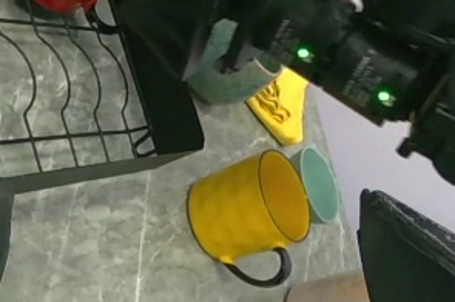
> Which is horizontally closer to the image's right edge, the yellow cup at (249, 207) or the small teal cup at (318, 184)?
the small teal cup
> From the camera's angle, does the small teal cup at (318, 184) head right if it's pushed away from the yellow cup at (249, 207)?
yes
